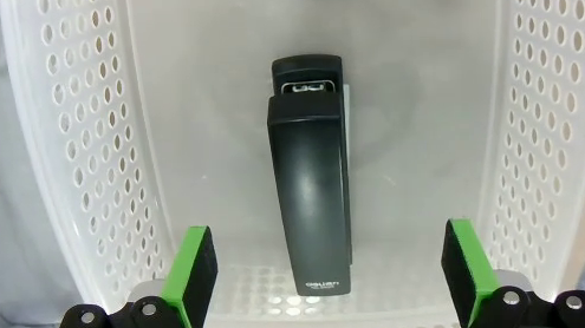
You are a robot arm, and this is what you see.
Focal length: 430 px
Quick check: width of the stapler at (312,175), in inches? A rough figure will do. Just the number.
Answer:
1
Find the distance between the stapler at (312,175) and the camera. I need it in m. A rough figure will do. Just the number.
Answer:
0.17
